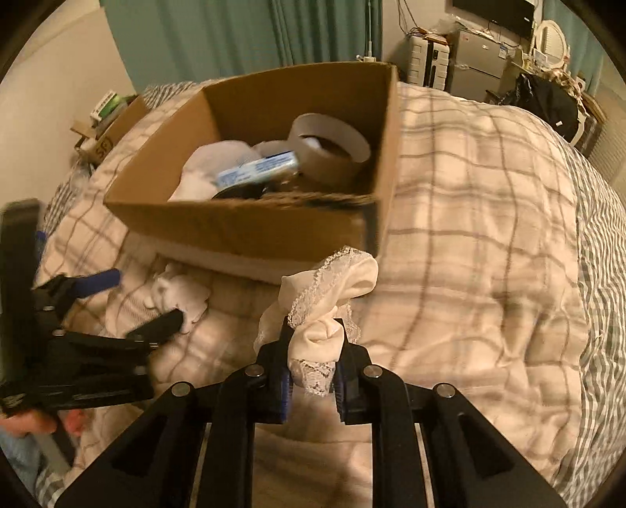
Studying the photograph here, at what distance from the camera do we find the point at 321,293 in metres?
0.093

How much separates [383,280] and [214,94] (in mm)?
284

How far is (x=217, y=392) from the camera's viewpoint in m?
0.068

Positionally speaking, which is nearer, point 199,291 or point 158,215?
point 158,215

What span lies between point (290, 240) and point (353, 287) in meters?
0.039

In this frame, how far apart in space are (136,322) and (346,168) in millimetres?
264

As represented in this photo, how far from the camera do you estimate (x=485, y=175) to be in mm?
201

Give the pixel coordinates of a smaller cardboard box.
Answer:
[114, 125]

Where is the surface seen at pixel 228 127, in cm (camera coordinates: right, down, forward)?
(-11.0, -17.7, 26.8)

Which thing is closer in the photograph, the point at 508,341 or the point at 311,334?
the point at 311,334

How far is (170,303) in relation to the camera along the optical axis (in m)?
0.181

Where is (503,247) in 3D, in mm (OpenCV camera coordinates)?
(179, -14, 174)

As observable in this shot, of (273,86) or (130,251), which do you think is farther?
(130,251)

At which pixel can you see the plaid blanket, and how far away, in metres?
[481,218], 0.183 metres

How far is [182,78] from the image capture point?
842 millimetres

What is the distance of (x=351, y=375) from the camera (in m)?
0.076

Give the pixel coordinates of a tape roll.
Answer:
(328, 148)

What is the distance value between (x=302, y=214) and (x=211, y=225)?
58 millimetres

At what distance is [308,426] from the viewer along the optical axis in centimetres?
12.1

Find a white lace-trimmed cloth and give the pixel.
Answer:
(324, 296)

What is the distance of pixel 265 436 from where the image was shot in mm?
118

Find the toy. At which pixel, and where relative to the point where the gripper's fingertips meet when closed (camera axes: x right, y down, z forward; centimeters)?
(180,293), offset (-11.6, -0.9, 5.9)
